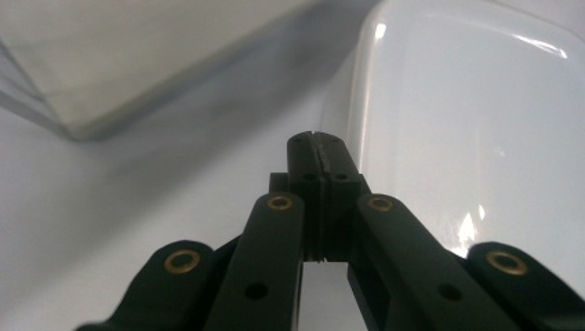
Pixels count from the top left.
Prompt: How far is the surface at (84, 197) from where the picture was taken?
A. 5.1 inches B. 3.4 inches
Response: A

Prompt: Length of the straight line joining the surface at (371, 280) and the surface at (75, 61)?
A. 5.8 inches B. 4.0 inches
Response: A

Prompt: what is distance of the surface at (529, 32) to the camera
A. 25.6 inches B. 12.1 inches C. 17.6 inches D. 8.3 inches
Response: D

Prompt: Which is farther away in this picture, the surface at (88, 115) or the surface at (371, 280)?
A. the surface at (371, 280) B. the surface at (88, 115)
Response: B

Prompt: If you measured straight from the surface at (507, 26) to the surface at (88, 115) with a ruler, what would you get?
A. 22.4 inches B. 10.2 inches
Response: B

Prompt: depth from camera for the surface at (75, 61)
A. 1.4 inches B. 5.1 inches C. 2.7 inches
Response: B

